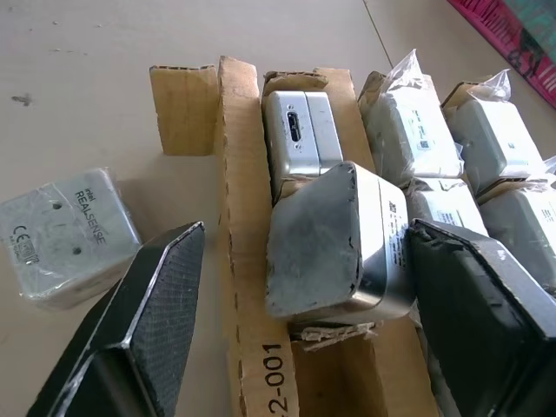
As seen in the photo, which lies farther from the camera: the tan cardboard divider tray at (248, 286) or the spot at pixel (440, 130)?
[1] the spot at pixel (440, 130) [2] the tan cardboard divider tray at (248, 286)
[1] the spot at pixel (440, 130)
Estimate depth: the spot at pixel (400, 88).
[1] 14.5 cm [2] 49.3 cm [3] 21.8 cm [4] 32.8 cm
[1] 14.5 cm
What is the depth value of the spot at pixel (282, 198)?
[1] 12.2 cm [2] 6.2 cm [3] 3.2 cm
[1] 12.2 cm
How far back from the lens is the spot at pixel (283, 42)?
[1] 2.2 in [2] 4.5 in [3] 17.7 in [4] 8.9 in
[4] 8.9 in
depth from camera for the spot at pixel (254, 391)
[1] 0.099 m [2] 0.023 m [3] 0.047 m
[1] 0.099 m
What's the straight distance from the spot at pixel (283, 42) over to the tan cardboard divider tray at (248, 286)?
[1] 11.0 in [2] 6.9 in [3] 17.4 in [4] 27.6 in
[2] 6.9 in
